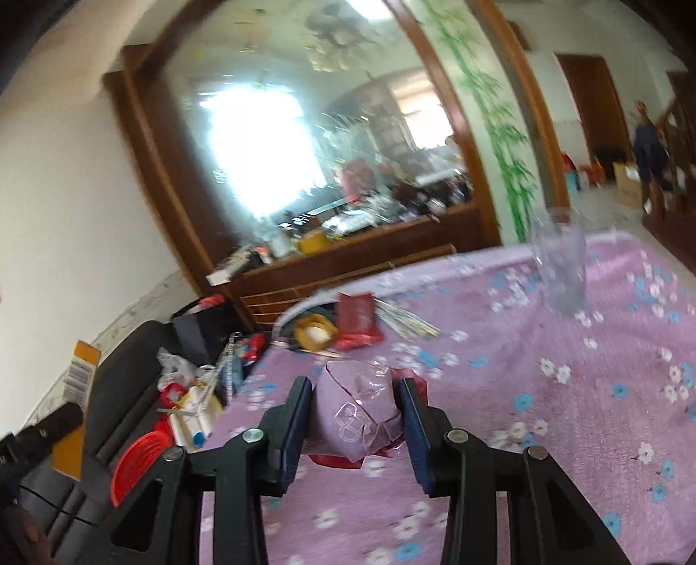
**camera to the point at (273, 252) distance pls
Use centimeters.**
108.0 cm

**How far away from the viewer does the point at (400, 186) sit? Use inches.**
33.6 in

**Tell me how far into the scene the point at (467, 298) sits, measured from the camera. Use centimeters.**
48.4 cm

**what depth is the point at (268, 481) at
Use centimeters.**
6.0 cm

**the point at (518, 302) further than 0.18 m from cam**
Yes

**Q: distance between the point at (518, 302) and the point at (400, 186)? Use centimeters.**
57.5 cm

